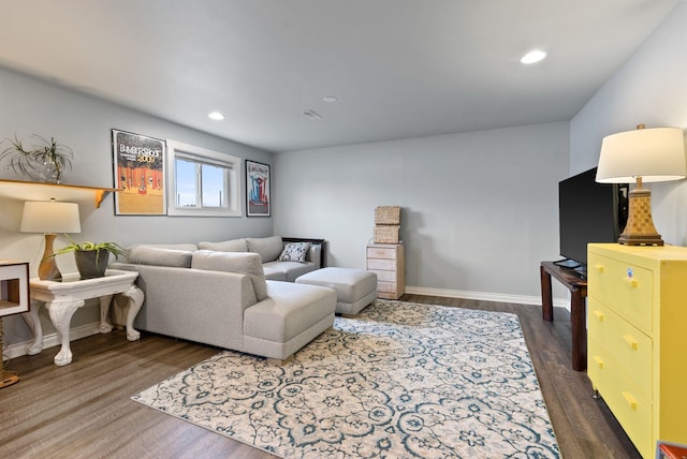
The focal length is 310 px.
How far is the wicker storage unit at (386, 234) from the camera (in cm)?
456.6
